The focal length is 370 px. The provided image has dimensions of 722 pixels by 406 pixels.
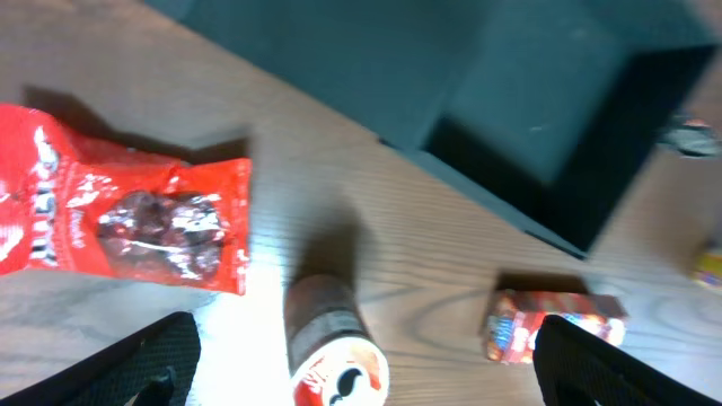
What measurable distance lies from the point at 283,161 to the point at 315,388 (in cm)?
16.7

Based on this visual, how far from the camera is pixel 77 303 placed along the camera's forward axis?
10.85 inches

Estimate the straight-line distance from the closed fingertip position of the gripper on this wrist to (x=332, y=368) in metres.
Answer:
0.18

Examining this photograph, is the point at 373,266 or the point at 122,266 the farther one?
the point at 373,266

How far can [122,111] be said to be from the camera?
0.25 metres

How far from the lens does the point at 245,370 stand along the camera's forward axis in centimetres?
32.8

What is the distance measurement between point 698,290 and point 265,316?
54.8 cm

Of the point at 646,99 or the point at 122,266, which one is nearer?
the point at 122,266

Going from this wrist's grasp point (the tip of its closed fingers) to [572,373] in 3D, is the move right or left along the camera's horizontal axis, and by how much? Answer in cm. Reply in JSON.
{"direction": "right", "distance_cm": 4.6}

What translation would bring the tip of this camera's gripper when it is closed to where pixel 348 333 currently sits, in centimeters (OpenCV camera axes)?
(-0.9, 5.2, 14.5)

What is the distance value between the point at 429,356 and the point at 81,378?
14.39 inches

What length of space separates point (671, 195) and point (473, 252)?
25.9cm

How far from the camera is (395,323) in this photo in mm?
358

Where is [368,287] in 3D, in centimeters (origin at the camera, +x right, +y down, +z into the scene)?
(0.4, 7.8, 34.0)

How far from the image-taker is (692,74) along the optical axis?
286 millimetres

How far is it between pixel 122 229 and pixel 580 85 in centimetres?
39.8

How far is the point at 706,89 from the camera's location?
0.39 metres

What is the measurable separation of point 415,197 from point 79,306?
0.28 m

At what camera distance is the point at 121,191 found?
0.23m

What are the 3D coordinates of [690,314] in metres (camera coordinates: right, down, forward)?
(0.437, 0.148, 0.484)

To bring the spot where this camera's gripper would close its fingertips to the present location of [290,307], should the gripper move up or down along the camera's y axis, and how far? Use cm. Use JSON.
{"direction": "down", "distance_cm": 5.1}

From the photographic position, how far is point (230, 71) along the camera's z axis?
263 mm

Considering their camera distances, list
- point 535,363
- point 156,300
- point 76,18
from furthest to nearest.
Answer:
point 156,300, point 76,18, point 535,363

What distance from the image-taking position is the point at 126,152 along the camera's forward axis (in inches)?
9.54

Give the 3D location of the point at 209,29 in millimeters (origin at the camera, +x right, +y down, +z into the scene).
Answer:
(-107, -120, 251)

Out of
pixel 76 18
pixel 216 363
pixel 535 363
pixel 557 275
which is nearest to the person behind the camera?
pixel 535 363

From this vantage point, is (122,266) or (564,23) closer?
(122,266)
